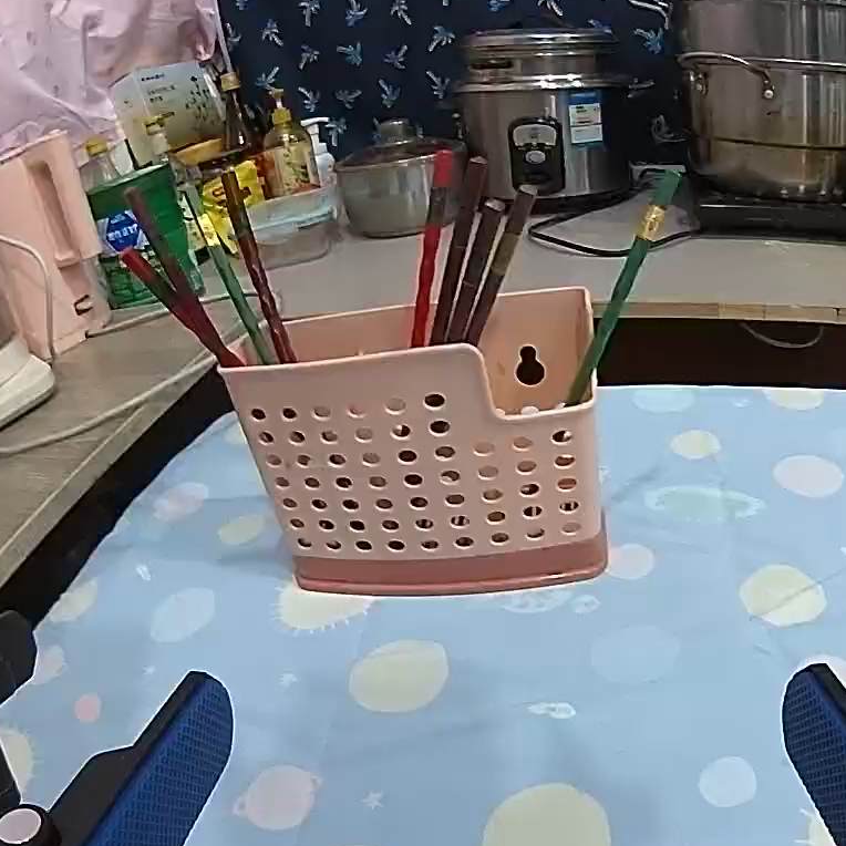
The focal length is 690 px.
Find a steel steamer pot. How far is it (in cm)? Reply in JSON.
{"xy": [784, 31], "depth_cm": 58.6}
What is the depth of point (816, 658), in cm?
30.3
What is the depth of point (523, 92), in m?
0.774
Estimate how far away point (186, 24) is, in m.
0.926
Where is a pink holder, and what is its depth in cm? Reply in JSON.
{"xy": [415, 471], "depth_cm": 33.6}
